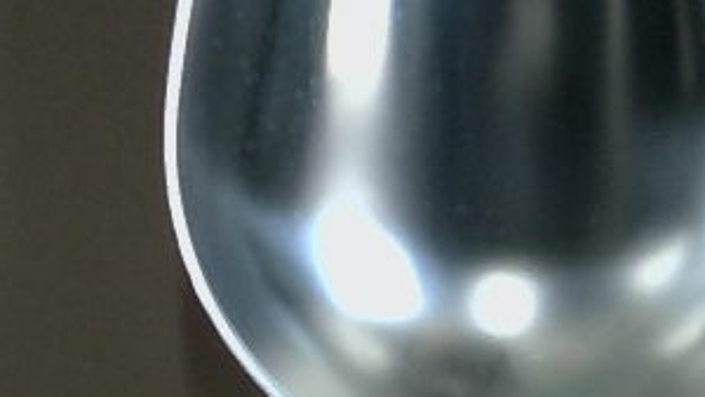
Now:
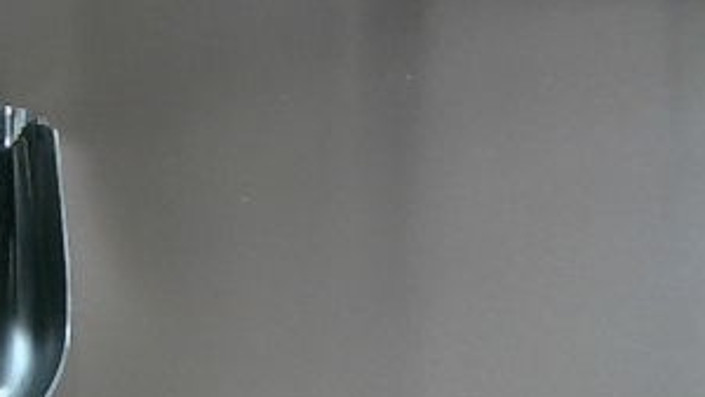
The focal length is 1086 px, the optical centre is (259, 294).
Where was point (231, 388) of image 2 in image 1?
out of view
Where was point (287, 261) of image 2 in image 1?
out of view
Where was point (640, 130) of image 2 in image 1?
out of view
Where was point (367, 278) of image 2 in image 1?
out of view
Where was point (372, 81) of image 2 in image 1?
out of view
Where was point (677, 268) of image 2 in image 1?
out of view
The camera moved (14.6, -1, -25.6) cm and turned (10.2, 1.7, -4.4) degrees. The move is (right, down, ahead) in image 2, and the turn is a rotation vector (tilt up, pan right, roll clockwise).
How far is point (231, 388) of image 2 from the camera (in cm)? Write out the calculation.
Match in image 1: out of view, so can't triangulate
Depth by eye: about 43.4 cm
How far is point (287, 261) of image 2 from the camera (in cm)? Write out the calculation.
Match in image 1: out of view, so can't triangulate
Depth by eye: about 43.6 cm
